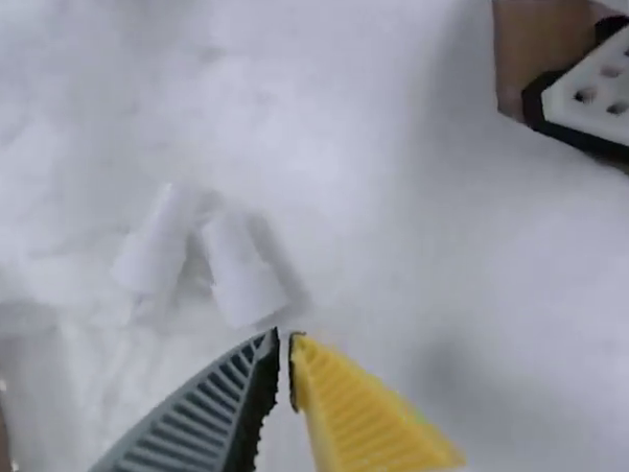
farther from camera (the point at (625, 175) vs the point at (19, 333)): the point at (19, 333)
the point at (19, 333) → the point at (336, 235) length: 14.4cm
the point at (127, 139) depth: 16.8cm
